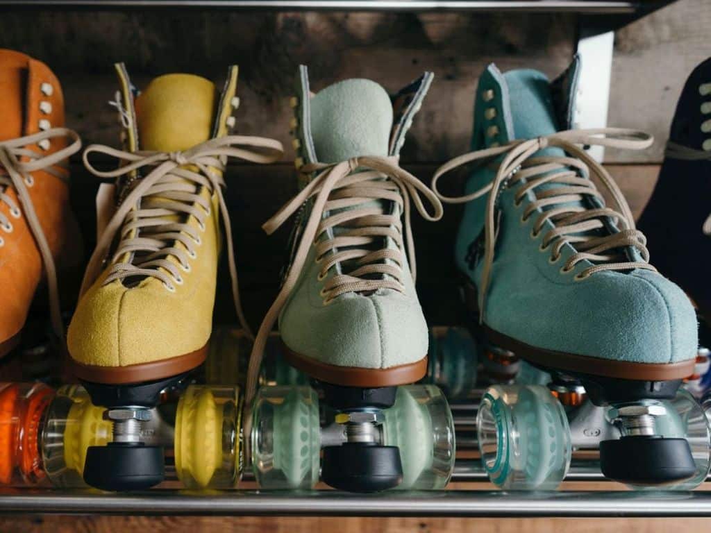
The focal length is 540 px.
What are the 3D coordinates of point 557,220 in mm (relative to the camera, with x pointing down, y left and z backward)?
(-40, -177, -470)

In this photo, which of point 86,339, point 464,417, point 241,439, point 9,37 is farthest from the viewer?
point 9,37

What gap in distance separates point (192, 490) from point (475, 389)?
293 millimetres

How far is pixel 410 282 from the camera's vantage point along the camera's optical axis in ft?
1.45

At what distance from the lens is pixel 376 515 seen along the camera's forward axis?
0.37 m

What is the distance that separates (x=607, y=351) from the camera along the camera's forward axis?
36 centimetres

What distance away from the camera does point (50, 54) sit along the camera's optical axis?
0.62m

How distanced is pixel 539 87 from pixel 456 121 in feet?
0.44

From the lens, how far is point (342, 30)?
637 mm

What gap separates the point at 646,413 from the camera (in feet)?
1.20

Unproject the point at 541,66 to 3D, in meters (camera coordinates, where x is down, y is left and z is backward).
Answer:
(-0.24, -0.22, -0.65)

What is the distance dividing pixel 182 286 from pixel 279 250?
0.24 meters

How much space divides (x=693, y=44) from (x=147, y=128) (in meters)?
0.65

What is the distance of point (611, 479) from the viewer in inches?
15.0

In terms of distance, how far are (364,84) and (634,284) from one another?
275mm

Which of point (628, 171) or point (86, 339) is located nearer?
point (86, 339)

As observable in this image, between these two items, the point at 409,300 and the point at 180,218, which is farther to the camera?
the point at 180,218

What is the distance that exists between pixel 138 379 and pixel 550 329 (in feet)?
0.96

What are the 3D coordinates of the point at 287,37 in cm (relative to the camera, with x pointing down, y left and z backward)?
(-27, 8, -63)

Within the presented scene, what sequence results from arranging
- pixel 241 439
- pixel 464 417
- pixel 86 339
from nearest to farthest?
pixel 86 339 → pixel 241 439 → pixel 464 417

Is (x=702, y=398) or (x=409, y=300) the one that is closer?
(x=409, y=300)

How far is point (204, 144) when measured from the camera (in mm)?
474

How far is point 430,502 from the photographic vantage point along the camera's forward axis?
1.21 ft
